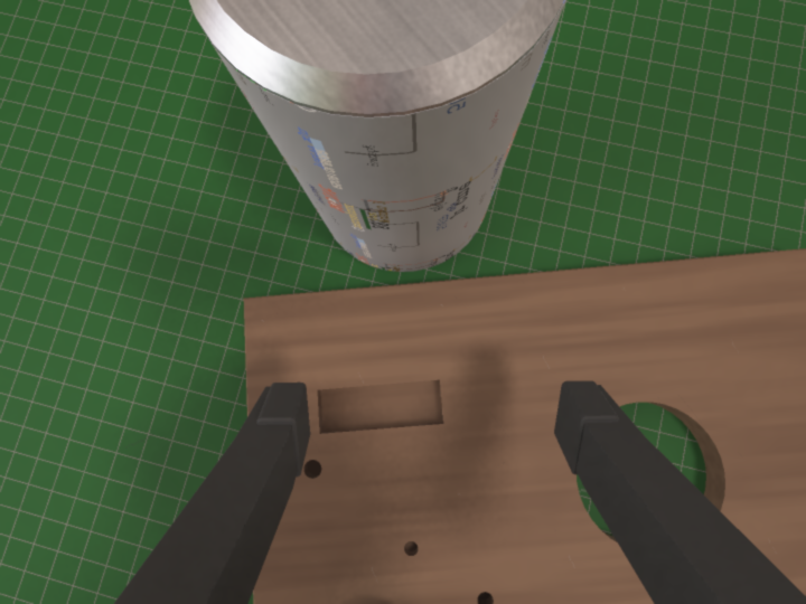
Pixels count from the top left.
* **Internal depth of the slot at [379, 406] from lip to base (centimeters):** 0.6
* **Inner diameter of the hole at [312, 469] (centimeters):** 0.6
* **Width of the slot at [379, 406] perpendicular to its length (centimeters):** 1.5
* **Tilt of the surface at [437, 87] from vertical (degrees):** 45
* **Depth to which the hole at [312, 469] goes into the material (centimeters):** 0.6
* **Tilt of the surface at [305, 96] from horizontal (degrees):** 46
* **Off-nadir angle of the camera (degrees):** 9
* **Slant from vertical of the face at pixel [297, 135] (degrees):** 0
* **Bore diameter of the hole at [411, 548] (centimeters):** 0.5
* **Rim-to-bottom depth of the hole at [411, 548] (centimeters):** 0.5
